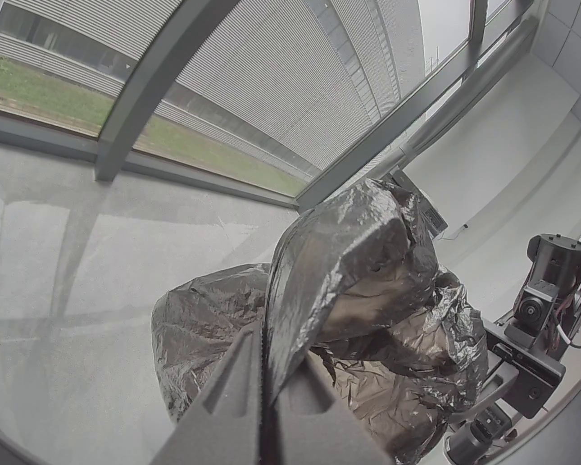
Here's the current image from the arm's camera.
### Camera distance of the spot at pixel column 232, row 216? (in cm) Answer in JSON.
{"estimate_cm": 105.4}

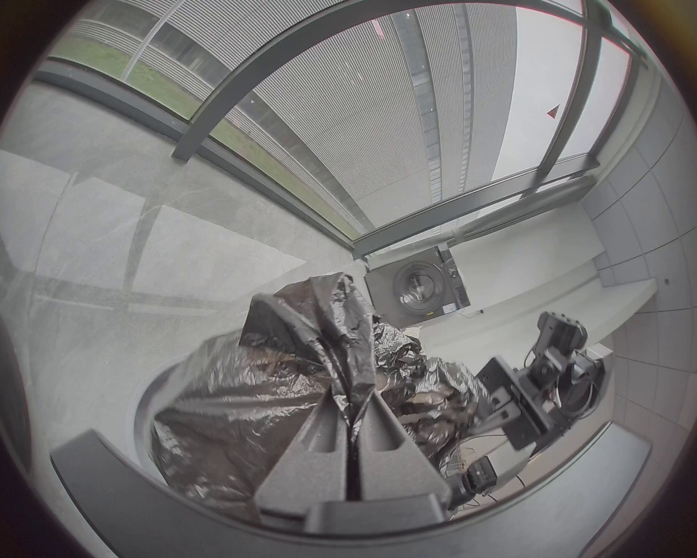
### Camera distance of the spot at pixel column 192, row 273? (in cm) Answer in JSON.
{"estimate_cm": 40.4}

